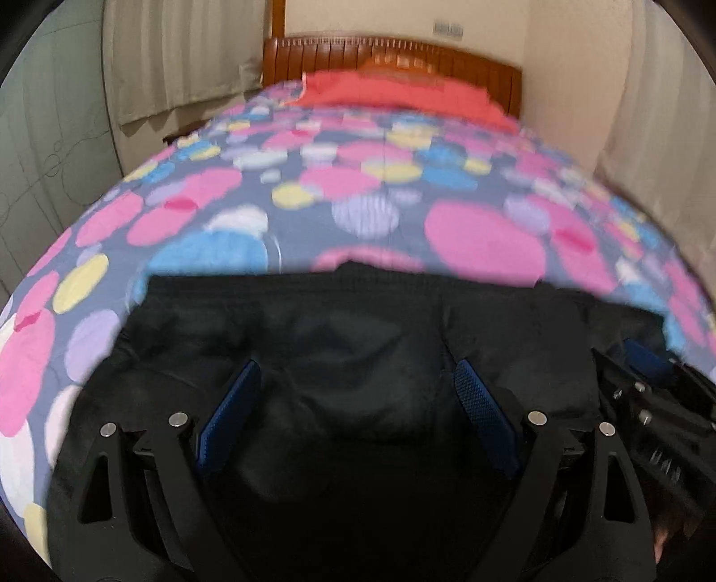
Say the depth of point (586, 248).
Estimated at 29.6cm.
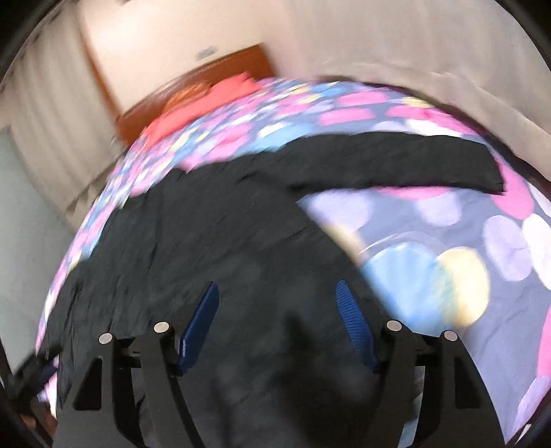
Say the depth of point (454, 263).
Estimated at 15.9cm.
